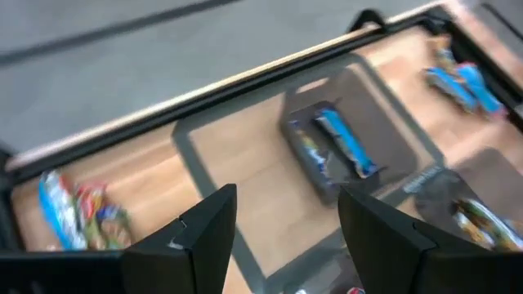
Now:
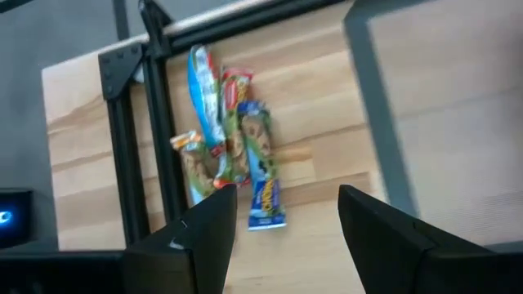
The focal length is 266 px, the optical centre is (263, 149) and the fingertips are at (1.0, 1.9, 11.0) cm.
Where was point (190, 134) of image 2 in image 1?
[49, 248]
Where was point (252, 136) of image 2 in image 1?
[113, 235]
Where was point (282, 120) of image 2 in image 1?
[137, 216]
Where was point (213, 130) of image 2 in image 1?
[74, 239]
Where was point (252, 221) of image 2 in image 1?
out of view
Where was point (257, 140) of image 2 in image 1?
[118, 237]
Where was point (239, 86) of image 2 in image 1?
[94, 197]
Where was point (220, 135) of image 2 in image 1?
[82, 242]
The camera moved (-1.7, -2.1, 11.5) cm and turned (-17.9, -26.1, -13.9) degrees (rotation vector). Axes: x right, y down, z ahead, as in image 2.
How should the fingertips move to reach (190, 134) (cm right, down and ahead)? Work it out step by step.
Same point in image 1: (49, 248)
Lens distortion: small, but there's too little parallax to triangulate reliably
Depth: about 29.2 cm
Right of the camera = (x - centre x) * depth / focal length = (190 - 263) * 29.2 / 266 = -8.0 cm
Down from the camera = (y - centre y) * depth / focal length = (134 - 149) * 29.2 / 266 = -1.6 cm
Offset = (right, down, depth) - fingertips = (-8.0, -1.6, 29.2) - (1.0, 1.9, 11.0) = (-9.0, -3.5, 18.2) cm
Would the fingertips close on that exact spot? no
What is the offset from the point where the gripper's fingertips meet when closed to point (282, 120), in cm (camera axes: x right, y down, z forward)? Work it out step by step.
Same point in image 1: (137, 216)
Lens distortion: small, but there's too little parallax to triangulate reliably
Depth: about 29.2 cm
Right of the camera = (x - centre x) * depth / focal length = (282 - 263) * 29.2 / 266 = 2.1 cm
Down from the camera = (y - centre y) * depth / focal length = (120 - 149) * 29.2 / 266 = -3.2 cm
Offset = (right, down, depth) - fingertips = (2.1, -3.2, 29.2) - (1.0, 1.9, 11.0) = (1.1, -5.1, 18.2) cm
Would the fingertips close on that exact spot? no
